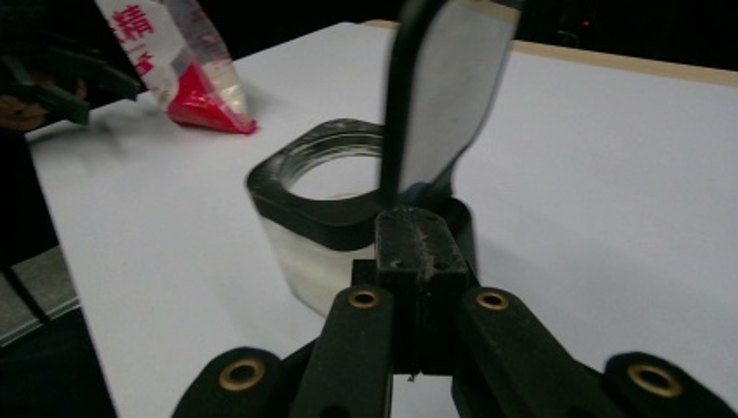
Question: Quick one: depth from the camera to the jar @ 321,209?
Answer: 0.147 m.

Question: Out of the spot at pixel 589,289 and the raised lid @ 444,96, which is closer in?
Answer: The raised lid @ 444,96.

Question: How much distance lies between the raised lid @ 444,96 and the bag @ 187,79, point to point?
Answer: 0.343 m.

